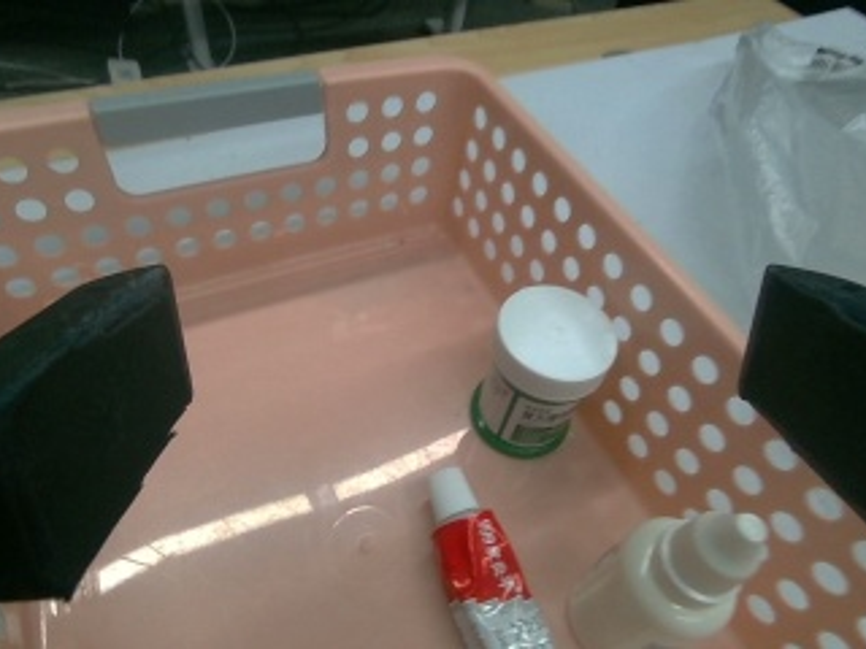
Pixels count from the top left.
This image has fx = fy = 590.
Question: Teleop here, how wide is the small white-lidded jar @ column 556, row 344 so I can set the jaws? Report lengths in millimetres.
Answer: About 31 mm.

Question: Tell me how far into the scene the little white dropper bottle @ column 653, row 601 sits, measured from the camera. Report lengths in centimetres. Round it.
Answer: About 14 cm.

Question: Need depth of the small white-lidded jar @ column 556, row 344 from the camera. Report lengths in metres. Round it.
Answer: About 0.19 m.

